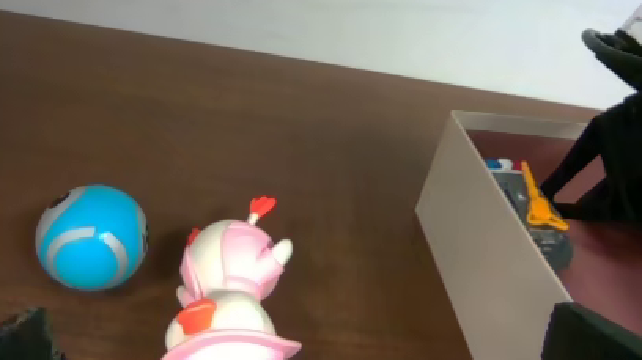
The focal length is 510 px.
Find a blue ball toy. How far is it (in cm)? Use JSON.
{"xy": [93, 224], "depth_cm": 26.5}
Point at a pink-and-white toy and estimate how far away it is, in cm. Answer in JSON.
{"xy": [227, 354], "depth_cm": 22.7}
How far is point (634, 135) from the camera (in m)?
0.274
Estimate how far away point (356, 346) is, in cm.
29.5
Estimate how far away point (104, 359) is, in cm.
26.3
